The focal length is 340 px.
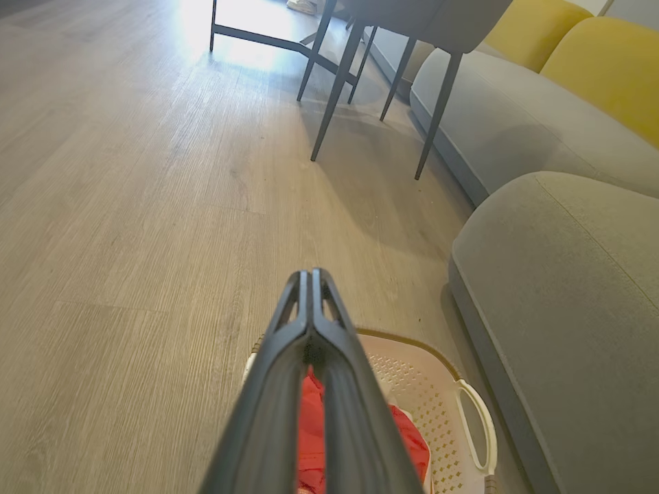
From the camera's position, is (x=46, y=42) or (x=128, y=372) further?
(x=46, y=42)

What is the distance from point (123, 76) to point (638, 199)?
58.02 inches

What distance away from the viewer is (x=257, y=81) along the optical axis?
1416 mm

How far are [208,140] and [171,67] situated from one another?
0.57 m

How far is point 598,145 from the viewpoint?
81.8cm

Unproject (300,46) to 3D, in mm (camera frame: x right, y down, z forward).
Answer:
(-139, -942, 1536)

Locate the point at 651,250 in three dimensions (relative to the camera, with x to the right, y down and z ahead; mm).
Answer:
(436, 5, 452)

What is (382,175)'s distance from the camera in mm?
1134

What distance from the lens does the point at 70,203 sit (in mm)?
674

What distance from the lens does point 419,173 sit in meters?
1.18

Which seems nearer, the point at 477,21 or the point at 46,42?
the point at 477,21

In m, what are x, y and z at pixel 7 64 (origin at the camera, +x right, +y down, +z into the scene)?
(-1.039, -0.587, 0.979)

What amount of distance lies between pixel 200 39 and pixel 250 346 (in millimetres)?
1675

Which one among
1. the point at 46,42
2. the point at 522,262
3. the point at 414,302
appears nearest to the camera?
the point at 522,262

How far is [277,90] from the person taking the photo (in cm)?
140.0

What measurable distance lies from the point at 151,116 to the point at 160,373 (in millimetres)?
830

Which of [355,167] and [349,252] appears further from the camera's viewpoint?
[355,167]

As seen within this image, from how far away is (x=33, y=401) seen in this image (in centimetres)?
42.0

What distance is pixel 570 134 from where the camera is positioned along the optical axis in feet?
2.78

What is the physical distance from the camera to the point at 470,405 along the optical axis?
437 mm

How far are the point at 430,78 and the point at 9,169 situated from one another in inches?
58.58

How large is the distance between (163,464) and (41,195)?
60.6cm

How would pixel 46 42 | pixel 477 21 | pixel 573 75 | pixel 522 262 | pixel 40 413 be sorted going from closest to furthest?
pixel 40 413 → pixel 522 262 → pixel 477 21 → pixel 46 42 → pixel 573 75
